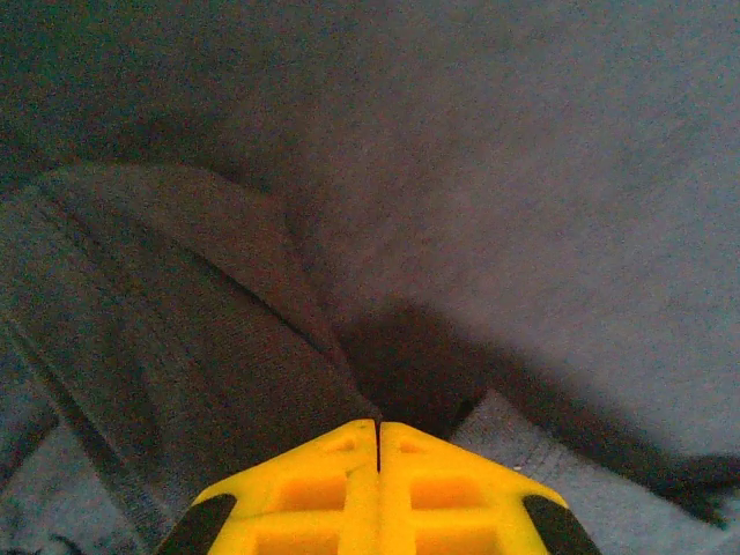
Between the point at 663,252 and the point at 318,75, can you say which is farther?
the point at 663,252

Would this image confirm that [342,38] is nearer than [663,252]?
Yes

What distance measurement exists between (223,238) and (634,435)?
135 mm

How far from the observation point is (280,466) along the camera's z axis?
0.072 meters

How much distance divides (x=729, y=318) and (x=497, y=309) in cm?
7.6

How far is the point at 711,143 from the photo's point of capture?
0.131 metres

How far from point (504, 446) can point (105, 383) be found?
11.0 centimetres

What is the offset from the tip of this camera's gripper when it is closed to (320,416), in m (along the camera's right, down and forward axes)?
(-0.014, 0.003, 0.032)

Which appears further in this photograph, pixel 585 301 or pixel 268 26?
pixel 585 301

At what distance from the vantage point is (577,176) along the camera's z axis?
0.126 metres

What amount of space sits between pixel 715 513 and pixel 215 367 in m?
0.152

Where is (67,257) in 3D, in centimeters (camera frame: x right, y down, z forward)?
(-8.0, -0.6, 12.1)

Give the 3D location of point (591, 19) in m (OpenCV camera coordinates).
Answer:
(0.060, -0.070, 0.121)

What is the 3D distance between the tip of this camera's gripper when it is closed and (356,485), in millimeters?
27

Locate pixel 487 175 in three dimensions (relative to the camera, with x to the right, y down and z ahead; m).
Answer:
(0.032, -0.028, 0.123)

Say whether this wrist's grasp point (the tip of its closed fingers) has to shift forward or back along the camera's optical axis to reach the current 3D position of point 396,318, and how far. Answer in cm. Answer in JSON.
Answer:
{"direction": "forward", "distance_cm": 3.1}

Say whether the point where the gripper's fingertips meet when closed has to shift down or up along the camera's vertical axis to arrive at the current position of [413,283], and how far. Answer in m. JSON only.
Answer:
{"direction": "up", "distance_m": 0.033}

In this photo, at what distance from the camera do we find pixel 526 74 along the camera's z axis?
121 millimetres

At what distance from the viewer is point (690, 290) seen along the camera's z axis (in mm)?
136

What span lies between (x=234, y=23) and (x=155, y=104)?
0.089 feet

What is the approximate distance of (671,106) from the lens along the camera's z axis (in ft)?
0.420

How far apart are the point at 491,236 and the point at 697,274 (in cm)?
6.7

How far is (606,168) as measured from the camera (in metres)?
0.127

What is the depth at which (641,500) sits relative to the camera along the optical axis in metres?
0.127

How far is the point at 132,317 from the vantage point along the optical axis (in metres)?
0.125
